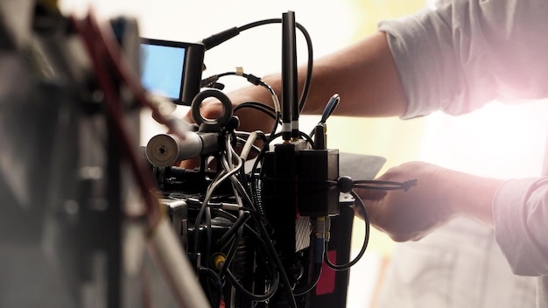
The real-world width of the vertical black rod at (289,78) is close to 0.02 m.
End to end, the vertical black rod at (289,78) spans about 0.17 m.
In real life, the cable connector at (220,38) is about 0.06 m long.
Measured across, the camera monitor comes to 0.11 m.
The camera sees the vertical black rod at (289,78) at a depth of 1.21 m.
